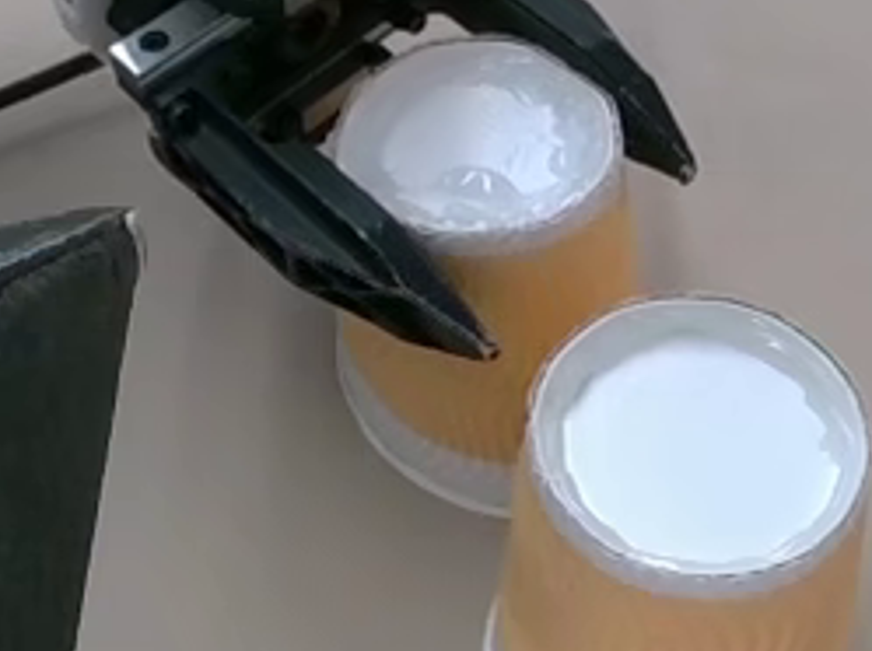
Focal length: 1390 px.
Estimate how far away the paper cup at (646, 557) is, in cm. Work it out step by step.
Real span ≈ 5.5 cm
Edge pixels: (510, 544), (855, 578)
Span in the image = sqrt((855 - 510)^2 + (578 - 544)^2) = 347 px
Distance = focal length * real span / span in the image = 1390 * 5.5 / 347 = 22.0 cm
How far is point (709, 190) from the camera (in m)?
0.359
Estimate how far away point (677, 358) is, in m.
0.224
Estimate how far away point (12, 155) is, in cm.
36.9
